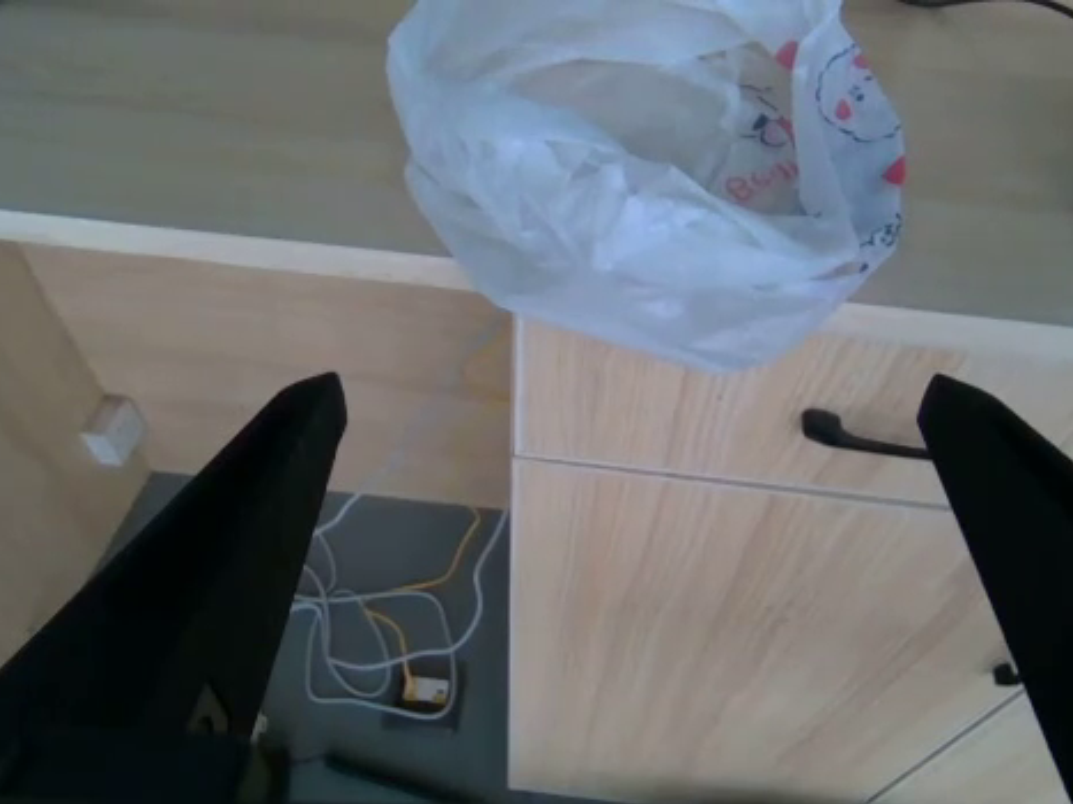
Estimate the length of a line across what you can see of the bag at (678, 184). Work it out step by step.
Actual size ≈ 24.6 cm
Edges: (410, 184), (899, 184)
Size in pixels = 899 - 410 = 489 px
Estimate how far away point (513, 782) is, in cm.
100.7
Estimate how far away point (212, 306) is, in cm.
104.3
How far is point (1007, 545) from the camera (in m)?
0.105
